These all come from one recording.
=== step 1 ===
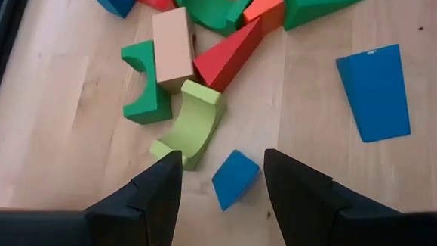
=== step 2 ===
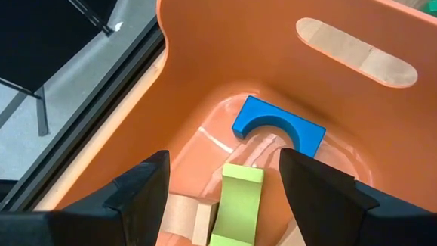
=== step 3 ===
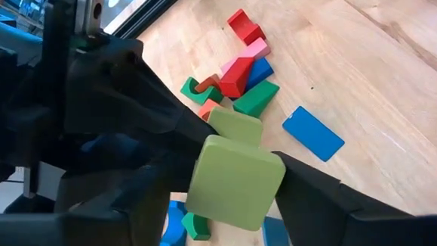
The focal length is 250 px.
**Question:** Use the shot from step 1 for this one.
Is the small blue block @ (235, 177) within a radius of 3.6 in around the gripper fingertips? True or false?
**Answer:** True

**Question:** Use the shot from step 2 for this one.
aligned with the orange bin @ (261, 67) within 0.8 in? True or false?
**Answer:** False

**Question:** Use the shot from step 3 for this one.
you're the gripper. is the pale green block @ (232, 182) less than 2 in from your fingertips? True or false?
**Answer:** True

